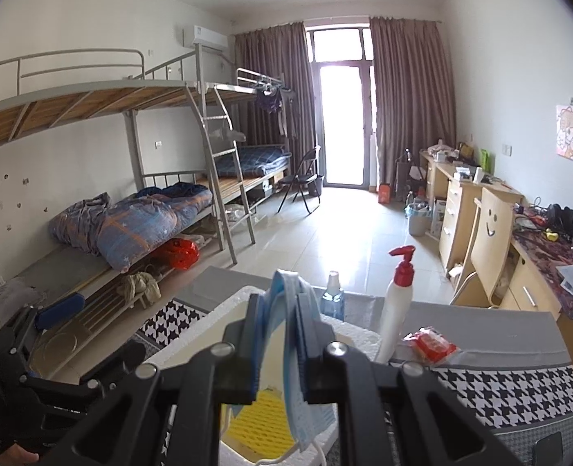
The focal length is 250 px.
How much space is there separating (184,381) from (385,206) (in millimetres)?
3320

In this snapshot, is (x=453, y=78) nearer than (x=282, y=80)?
Yes

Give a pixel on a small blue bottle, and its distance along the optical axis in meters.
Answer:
(332, 295), 0.389 meters

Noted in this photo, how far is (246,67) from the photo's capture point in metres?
3.376

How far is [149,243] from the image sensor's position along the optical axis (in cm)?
123.9

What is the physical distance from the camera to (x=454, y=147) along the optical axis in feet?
9.149

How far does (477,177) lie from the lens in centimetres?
137.1

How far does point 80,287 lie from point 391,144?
371.1cm

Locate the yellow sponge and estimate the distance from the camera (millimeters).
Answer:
[261, 425], 204 millimeters

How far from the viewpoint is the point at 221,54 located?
3.067 meters

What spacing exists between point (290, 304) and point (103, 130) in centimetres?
259.2

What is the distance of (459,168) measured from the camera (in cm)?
144.2

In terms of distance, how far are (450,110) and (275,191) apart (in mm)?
2815

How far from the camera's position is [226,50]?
311.9 centimetres

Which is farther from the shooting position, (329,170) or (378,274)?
(329,170)

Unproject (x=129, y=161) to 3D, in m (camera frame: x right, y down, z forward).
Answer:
(-1.603, -0.736, 2.130)

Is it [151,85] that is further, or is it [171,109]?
[171,109]

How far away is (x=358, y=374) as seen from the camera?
6.4 cm

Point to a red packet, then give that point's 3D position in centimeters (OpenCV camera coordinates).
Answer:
(431, 342), at (24.3, 18.0, 33.9)

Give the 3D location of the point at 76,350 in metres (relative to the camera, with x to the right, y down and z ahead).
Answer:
(-1.283, 0.716, 0.999)
